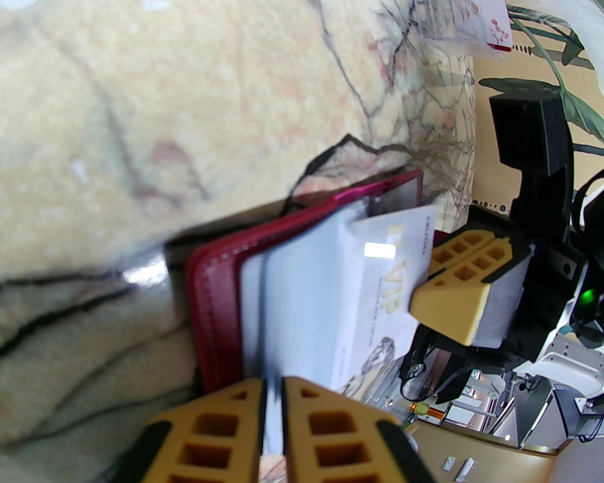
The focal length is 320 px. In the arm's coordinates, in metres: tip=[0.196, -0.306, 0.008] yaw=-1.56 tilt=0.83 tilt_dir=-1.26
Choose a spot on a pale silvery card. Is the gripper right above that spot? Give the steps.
Pale silvery card: at (379, 250)
Where the gripper would land: (248, 372)
Gap right in the picture ~ 0.058 m
Gap up in the picture ~ 0.031 m
Picture right, in the arm's axes = (cos(yaw), sin(yaw)) = (cos(-1.56), sin(-1.56)) = (0.011, -1.000)
Picture up, in the arm's axes = (-sin(yaw), cos(yaw)) = (1.000, 0.011)
Move = gap right * picture right + gap up * picture up = 0.058 * (0.011, -1.000) + 0.031 * (1.000, 0.011) = (0.032, -0.058) m
Target = tip + move = (0.196, -0.306) + (0.032, -0.058) = (0.228, -0.364) m
Distance to move = sqrt(0.032**2 + (-0.058)**2) = 0.066 m
Lined up (within 0.02 m)? 0.066 >= 0.02, so no
